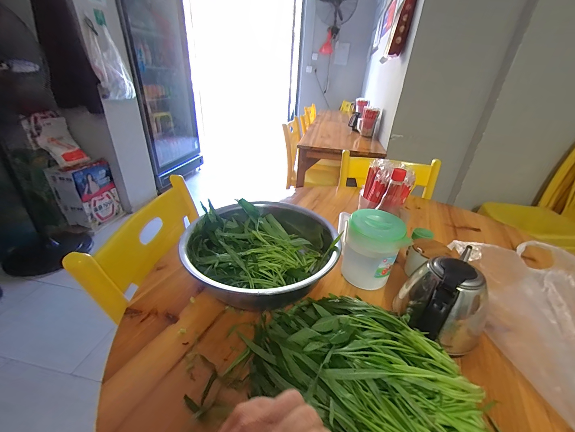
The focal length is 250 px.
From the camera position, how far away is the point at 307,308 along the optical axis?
0.454 meters

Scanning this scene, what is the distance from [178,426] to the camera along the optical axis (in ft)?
1.013

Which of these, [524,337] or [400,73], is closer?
[524,337]

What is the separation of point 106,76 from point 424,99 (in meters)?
1.714

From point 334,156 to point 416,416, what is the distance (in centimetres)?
141.0

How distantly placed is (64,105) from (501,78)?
2204mm

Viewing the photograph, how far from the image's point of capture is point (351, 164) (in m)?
1.082

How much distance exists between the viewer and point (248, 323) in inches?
17.62

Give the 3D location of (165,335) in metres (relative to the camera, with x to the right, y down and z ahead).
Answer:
(-0.204, 0.199, 0.416)

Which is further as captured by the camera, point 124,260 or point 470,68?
point 470,68

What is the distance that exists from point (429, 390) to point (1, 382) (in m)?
1.440

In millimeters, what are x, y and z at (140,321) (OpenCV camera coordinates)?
(-256, 184, 433)

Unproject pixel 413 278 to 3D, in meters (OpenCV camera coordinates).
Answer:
(0.228, 0.112, 0.450)

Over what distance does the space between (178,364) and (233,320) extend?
0.350 ft

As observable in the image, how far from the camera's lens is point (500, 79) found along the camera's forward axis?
1.196 meters

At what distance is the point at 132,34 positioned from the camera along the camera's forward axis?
4.927 ft

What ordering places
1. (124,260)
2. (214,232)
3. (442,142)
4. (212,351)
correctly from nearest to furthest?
1. (212,351)
2. (124,260)
3. (214,232)
4. (442,142)

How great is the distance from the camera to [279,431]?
18.9 cm

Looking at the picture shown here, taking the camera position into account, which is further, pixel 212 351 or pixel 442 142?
pixel 442 142

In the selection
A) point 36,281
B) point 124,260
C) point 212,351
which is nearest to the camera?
point 212,351

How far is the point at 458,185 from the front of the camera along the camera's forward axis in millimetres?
1507

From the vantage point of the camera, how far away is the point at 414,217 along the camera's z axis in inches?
32.92

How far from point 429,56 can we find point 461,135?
471 mm
